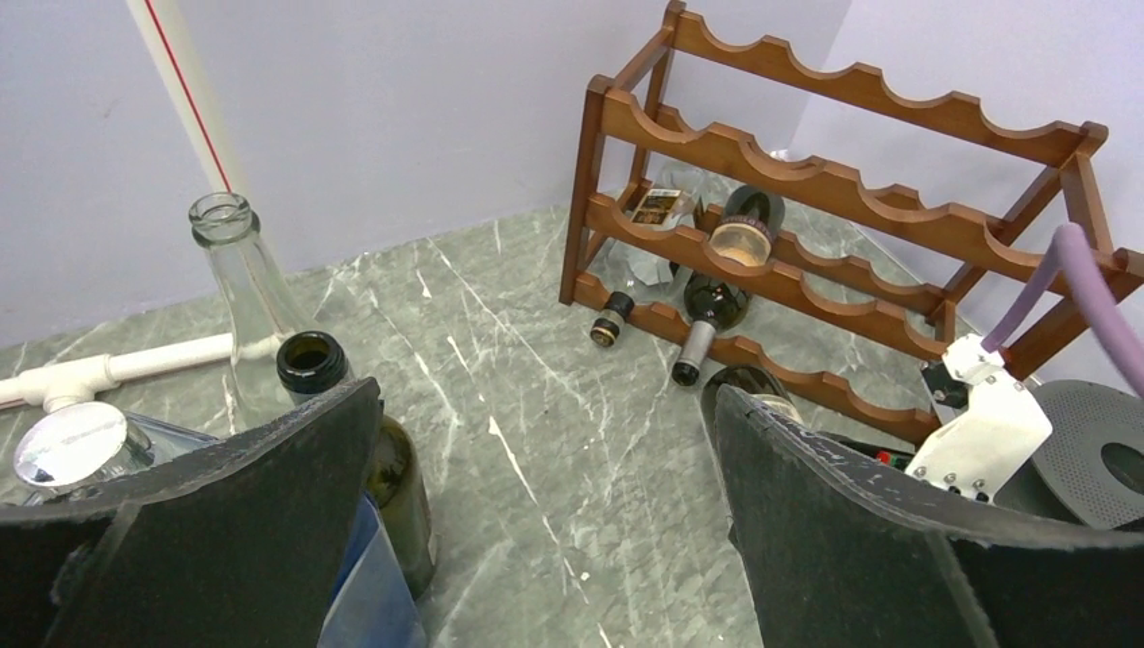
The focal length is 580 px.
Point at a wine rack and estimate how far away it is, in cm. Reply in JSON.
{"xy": [955, 230], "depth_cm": 44.1}
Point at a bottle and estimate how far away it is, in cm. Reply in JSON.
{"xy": [316, 370], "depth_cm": 25.3}
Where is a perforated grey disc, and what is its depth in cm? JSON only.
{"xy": [1094, 415], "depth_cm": 57.8}
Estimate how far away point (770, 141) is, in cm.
94.8
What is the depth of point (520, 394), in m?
0.599
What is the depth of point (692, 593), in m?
0.491
